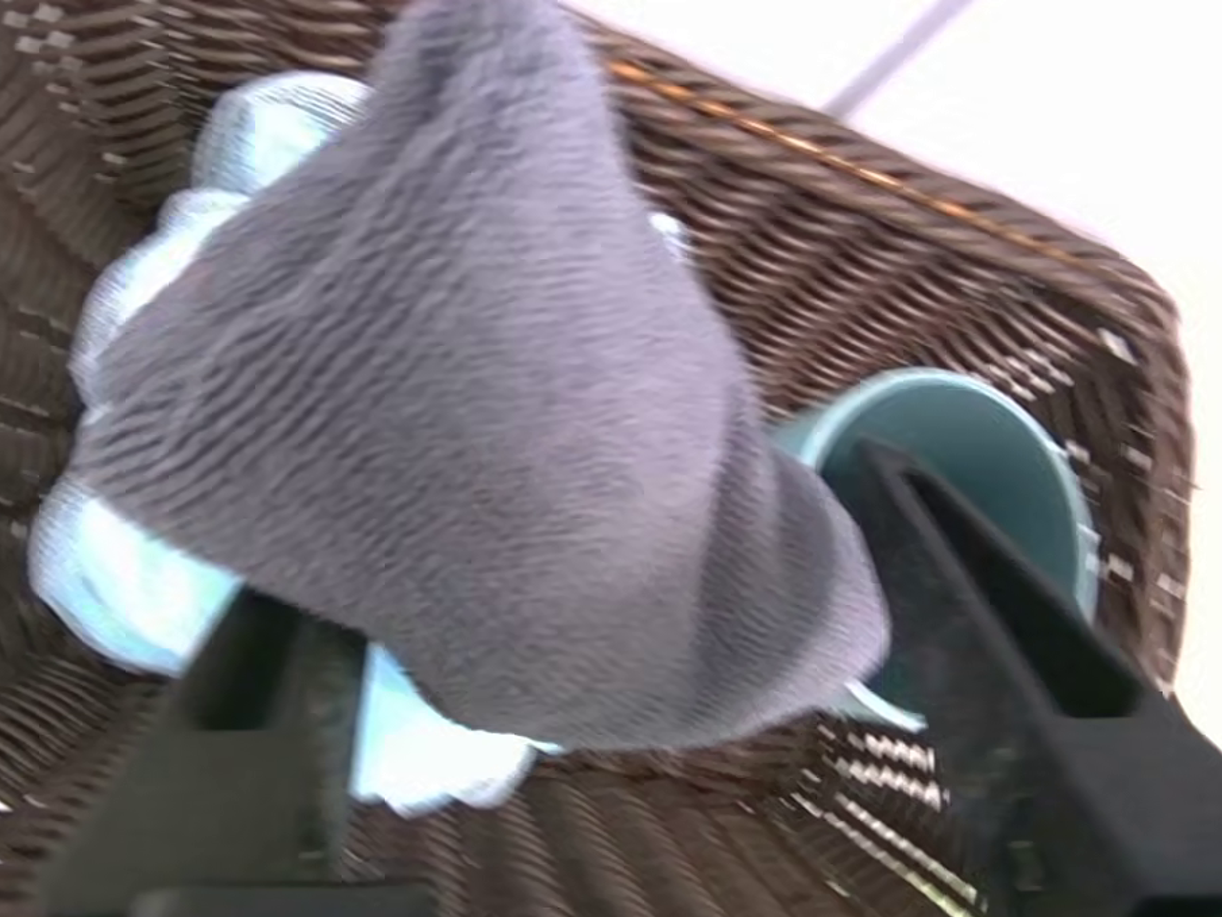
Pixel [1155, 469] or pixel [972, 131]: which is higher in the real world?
pixel [1155, 469]
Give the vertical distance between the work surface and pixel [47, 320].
roughly 4.4 centimeters
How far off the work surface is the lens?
roughly 26.3 centimeters
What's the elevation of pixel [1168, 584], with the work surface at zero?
roughly 10.3 centimeters
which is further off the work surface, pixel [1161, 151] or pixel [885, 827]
pixel [885, 827]
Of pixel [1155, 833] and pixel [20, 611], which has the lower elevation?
pixel [20, 611]
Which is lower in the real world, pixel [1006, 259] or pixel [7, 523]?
pixel [7, 523]
